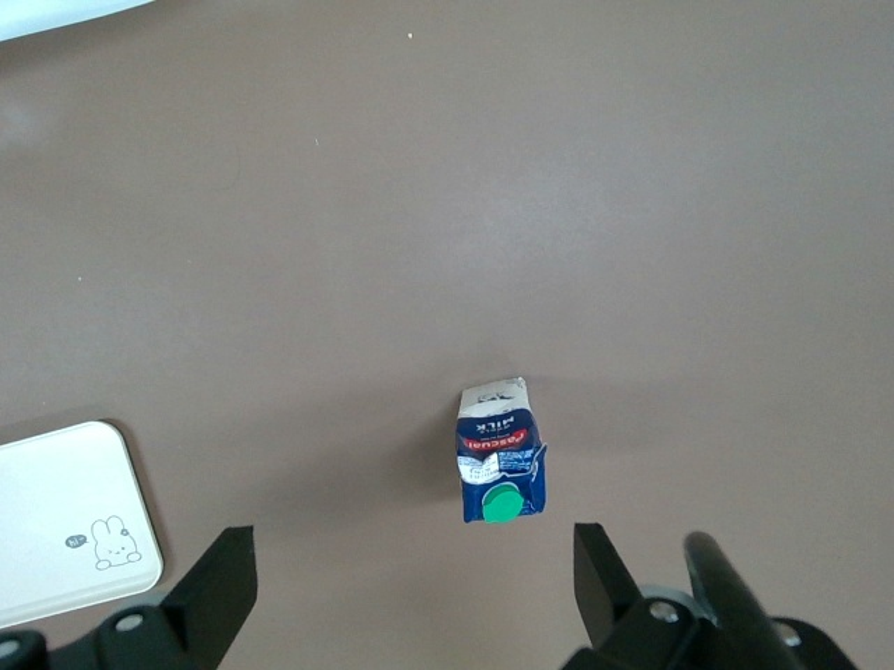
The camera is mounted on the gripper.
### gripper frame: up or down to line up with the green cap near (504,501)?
Down

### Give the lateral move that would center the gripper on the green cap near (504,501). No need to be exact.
Right 6 cm

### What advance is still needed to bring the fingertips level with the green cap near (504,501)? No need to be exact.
Roughly 26 cm

